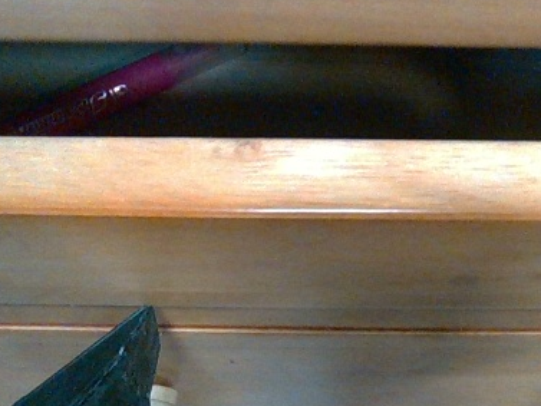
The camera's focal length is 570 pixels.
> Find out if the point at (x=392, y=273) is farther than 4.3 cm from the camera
yes
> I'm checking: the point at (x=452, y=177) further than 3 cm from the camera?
yes
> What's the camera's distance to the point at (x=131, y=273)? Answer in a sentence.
It's about 9.0 cm away.
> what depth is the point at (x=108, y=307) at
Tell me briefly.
Looks like 10.0 cm.
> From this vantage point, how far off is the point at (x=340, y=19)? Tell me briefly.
Roughly 8.5 cm.
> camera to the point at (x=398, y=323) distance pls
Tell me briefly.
About 9.5 cm from the camera.
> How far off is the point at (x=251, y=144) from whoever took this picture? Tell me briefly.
Roughly 7.7 cm from the viewpoint.
